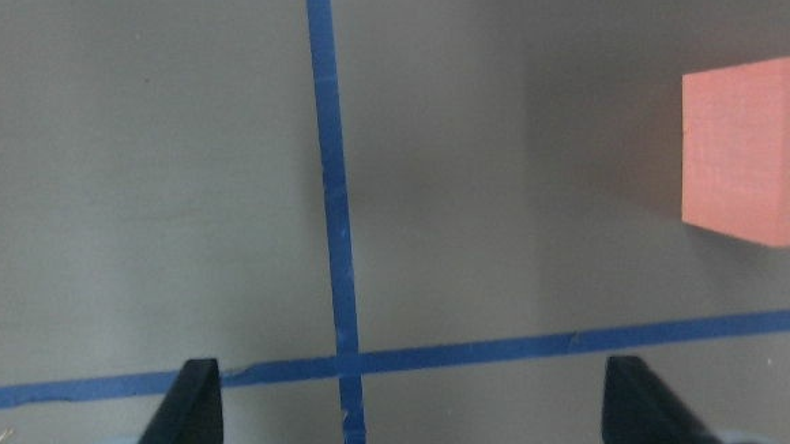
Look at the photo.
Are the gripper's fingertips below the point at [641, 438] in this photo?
No.
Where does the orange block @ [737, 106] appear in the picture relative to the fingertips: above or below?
Above.
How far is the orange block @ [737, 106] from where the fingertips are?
0.168 m.
